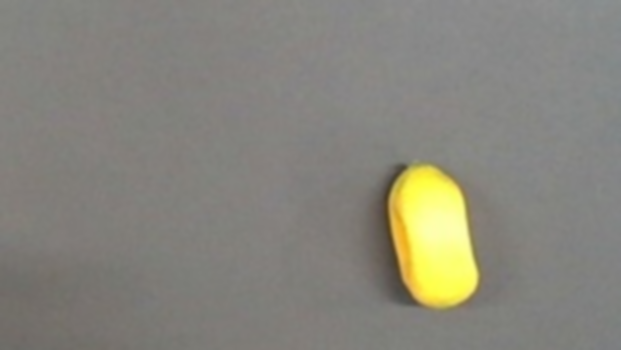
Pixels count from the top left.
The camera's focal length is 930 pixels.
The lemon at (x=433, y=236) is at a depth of 519 mm.
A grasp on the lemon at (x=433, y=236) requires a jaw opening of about 46 mm.
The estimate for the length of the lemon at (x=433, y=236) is 85 mm.
